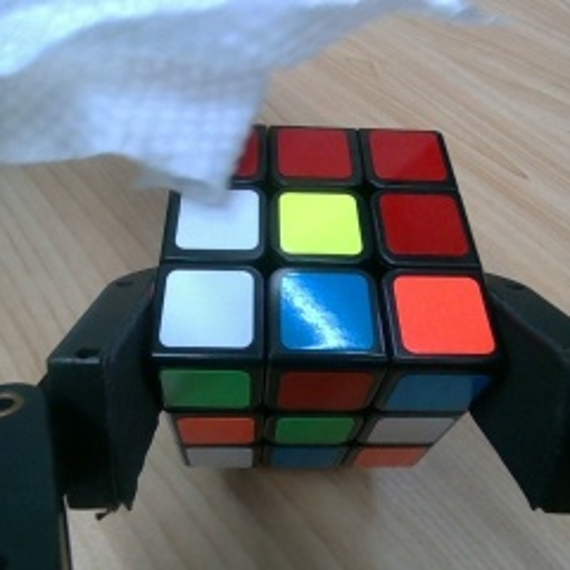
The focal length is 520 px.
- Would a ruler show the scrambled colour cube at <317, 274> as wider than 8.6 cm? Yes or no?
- no
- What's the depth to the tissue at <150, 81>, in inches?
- 3.1 in
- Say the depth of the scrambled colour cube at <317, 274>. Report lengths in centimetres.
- 8.0 cm
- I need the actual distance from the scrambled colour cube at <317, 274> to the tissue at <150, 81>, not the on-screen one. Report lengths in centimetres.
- 3.9 cm
